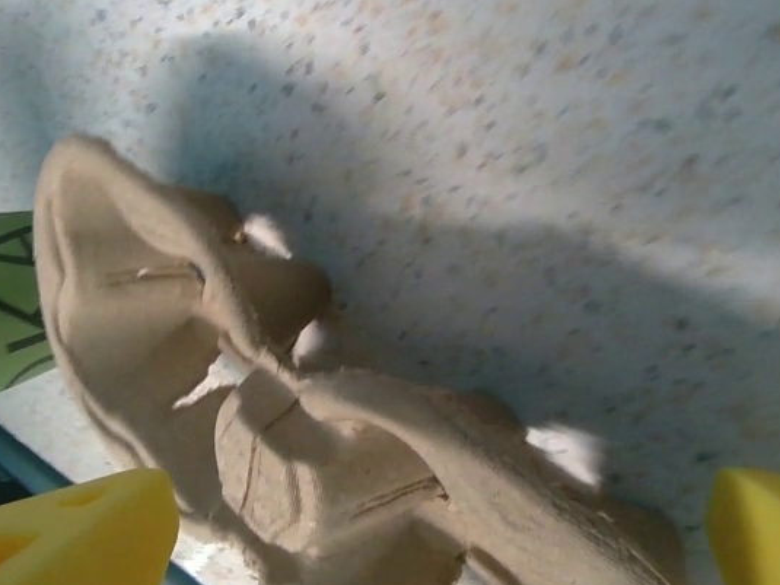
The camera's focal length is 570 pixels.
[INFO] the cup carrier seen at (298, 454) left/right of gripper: left
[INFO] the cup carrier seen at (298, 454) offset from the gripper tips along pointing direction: 25 millimetres
